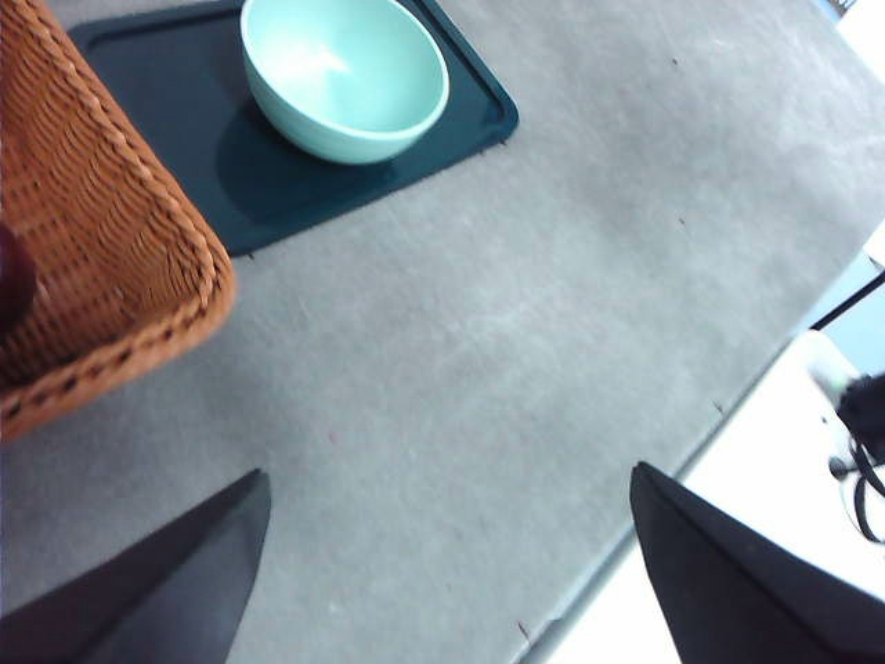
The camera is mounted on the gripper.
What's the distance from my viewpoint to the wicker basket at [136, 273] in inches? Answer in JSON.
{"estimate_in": 11.6}
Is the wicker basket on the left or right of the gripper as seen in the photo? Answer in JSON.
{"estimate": "left"}
